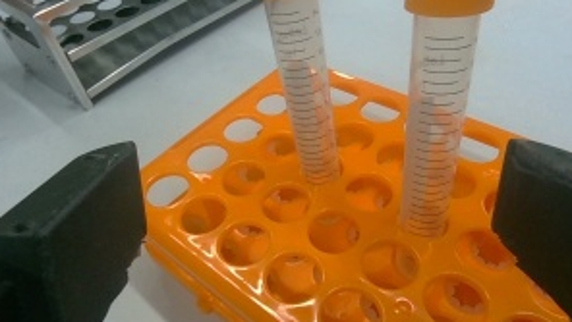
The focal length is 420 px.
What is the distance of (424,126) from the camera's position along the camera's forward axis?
0.397ft

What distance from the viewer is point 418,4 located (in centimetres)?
10.2

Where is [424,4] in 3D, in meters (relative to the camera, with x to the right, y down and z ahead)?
(0.033, -0.038, 0.101)

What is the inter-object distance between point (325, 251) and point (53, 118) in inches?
9.53

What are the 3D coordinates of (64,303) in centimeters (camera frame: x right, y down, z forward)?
(-3.5, 2.3, 6.7)

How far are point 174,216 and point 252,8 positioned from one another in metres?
0.277

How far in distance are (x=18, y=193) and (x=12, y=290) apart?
217mm

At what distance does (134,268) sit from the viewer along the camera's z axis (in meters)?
0.202

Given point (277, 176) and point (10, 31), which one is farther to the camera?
point (10, 31)

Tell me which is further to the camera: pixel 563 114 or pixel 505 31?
pixel 505 31

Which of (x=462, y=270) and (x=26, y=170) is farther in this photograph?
(x=26, y=170)

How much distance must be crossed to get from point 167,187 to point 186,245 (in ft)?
0.190

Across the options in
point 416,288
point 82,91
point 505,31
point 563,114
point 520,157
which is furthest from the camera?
point 505,31

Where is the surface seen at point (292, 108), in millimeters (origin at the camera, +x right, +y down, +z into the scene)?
(2, -18, 148)

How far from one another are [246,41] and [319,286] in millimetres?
255

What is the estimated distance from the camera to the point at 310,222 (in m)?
0.150

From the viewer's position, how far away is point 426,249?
0.453 feet

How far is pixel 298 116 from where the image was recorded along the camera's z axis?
0.149 m

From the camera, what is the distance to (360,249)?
0.141m

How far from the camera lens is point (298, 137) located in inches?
6.12

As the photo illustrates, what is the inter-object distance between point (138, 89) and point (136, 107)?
21mm

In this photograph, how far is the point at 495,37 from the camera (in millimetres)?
311

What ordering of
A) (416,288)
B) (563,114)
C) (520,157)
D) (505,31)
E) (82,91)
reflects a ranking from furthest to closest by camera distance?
(505,31), (82,91), (563,114), (416,288), (520,157)
